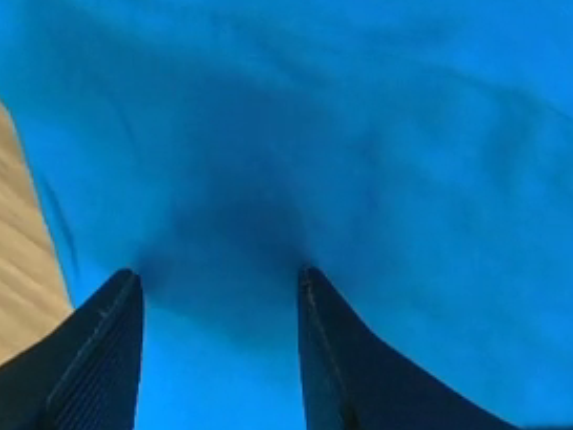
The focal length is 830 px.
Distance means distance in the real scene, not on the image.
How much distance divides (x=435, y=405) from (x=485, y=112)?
0.056 m

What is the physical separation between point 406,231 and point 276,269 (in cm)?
2.6

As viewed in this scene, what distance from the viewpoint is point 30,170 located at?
147mm

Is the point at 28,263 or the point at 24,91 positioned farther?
the point at 28,263

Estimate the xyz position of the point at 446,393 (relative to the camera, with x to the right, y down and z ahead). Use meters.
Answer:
(0.017, 0.020, 0.093)

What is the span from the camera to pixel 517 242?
5.67 inches

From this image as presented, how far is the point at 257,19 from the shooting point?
124 mm

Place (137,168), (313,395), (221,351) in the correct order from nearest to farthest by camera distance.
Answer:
(313,395) → (137,168) → (221,351)

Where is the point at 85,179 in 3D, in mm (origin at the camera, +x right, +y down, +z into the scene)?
(-36, -6, 147)

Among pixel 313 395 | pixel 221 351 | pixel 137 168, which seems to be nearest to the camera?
pixel 313 395

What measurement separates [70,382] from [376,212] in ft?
0.218

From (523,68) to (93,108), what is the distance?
7.0 cm

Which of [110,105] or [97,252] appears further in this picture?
[97,252]

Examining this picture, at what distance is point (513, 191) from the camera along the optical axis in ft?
0.452

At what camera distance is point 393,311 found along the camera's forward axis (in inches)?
6.18

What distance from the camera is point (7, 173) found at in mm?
148

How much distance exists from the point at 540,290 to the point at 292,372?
5.2cm

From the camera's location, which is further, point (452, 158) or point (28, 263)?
point (28, 263)

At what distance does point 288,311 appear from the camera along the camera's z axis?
0.160 metres

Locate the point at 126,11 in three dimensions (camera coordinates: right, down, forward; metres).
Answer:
(-0.025, -0.032, 0.126)

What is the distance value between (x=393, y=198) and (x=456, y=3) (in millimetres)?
36

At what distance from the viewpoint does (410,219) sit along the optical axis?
14.4cm

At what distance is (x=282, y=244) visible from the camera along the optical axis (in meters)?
0.150
